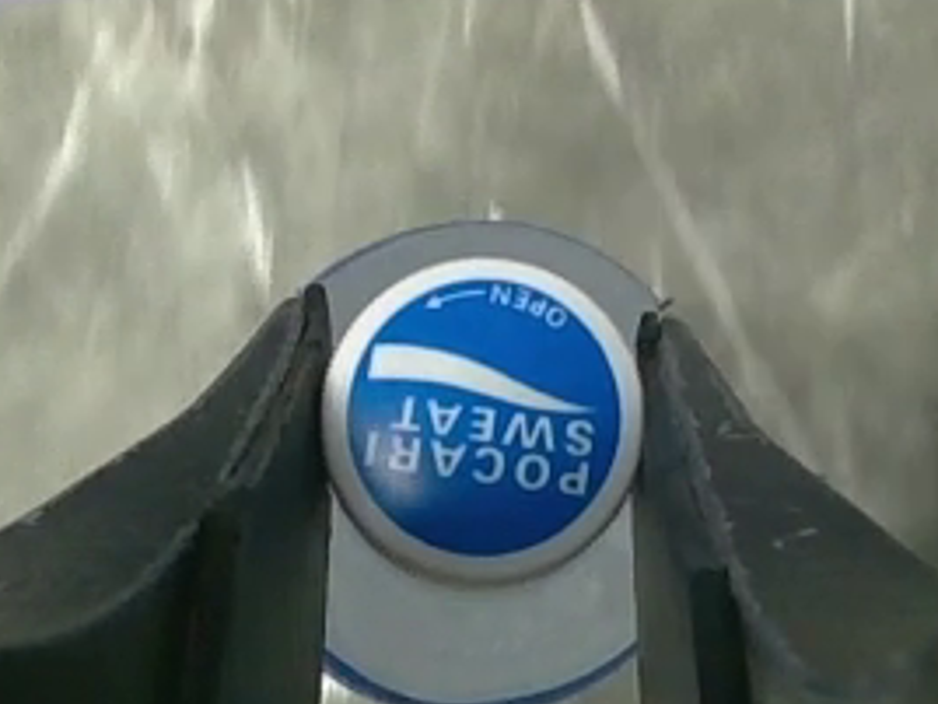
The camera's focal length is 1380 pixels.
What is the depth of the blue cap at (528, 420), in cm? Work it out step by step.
Physical size: about 2.7 cm
Edges: (327, 420), (638, 420)
Size in pixels = 638 - 327 = 311 px
Depth = focal length * physical size / size in pixels = 1380 * 2.7 / 311 = 12.0 cm
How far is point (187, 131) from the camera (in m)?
0.35
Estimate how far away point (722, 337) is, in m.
0.34
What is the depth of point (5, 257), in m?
0.33
